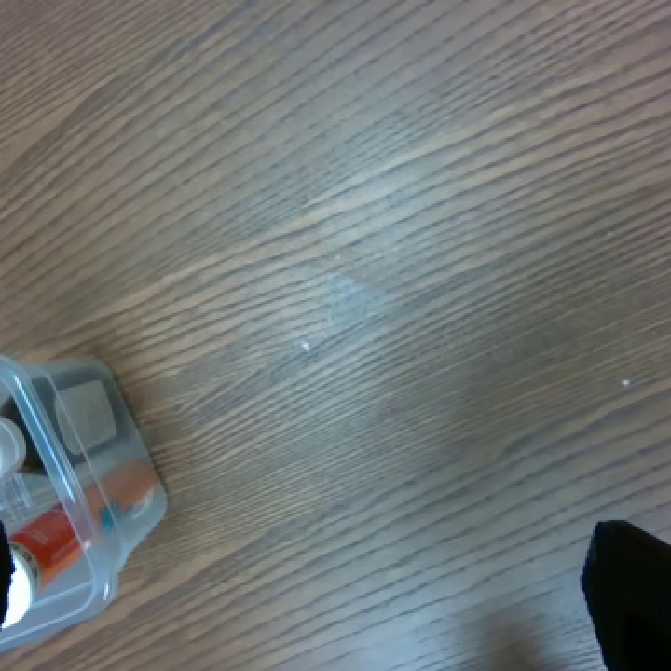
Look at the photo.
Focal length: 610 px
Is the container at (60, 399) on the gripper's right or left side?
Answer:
left
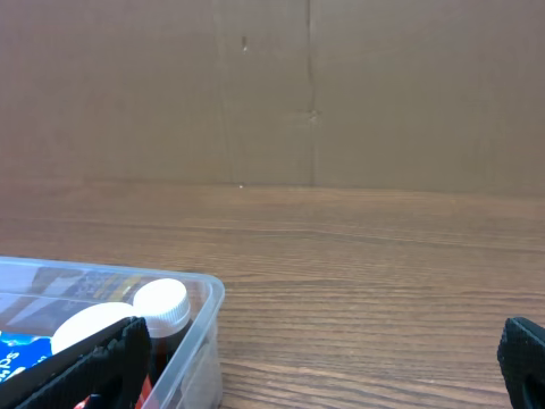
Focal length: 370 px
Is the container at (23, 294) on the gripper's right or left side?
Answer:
left
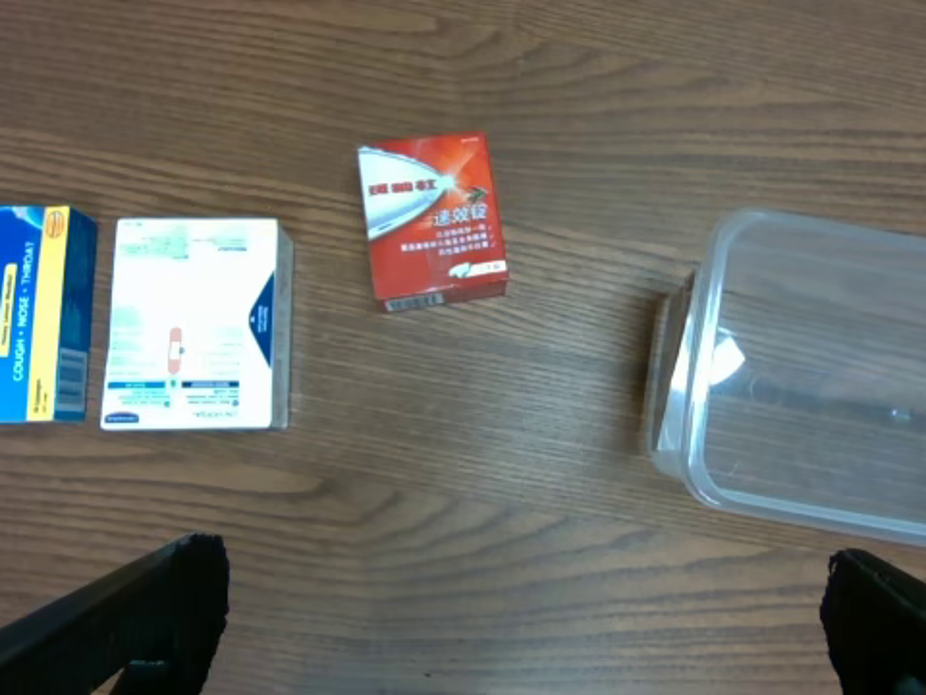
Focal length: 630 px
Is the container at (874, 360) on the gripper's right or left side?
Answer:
right
